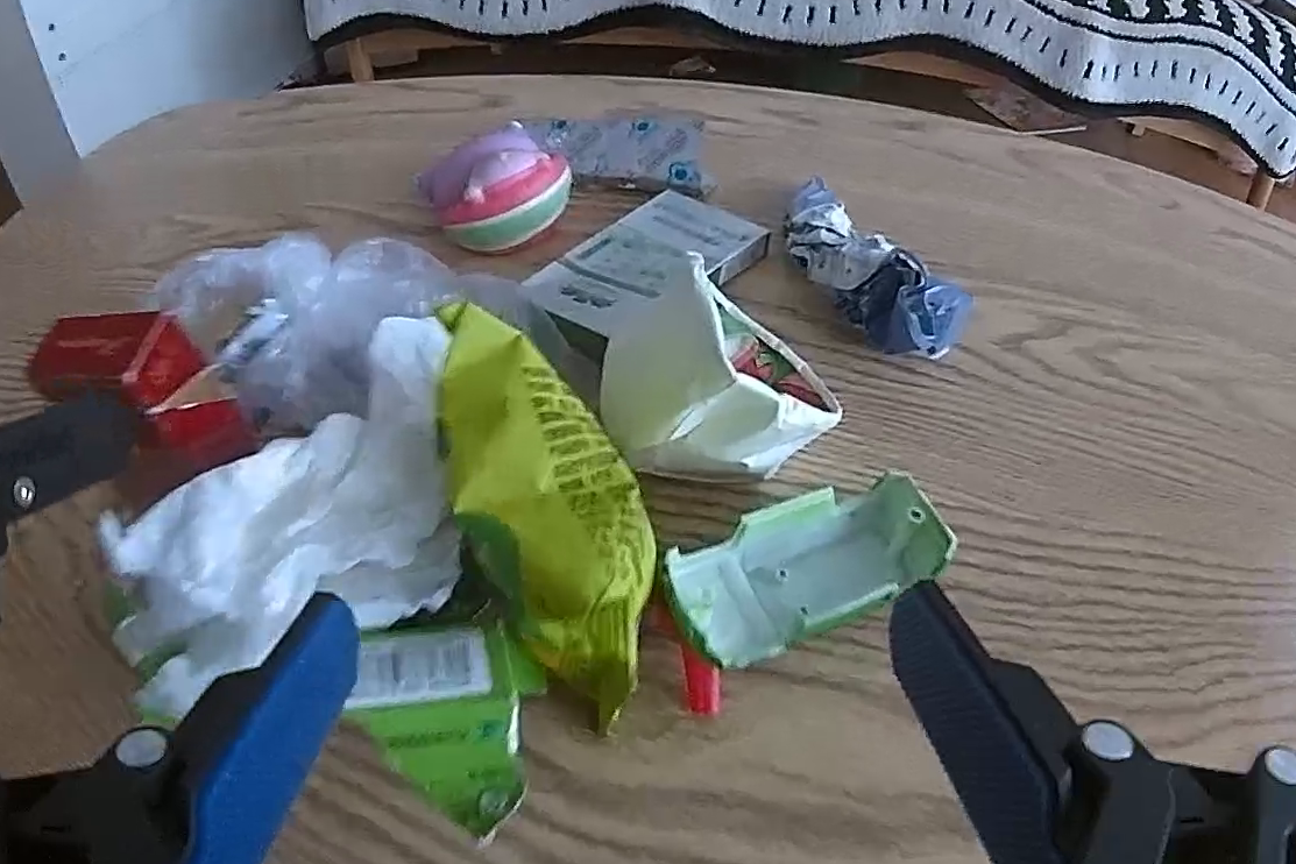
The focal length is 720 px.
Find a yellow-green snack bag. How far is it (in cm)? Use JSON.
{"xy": [547, 504], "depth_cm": 13.8}
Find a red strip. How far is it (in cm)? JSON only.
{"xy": [695, 680], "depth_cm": 17.1}
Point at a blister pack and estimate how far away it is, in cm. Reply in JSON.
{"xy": [635, 150], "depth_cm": 31.9}
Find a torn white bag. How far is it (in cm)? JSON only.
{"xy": [692, 387], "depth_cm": 17.4}
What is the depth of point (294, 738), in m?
0.083
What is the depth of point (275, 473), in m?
0.164
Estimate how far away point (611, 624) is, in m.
0.134
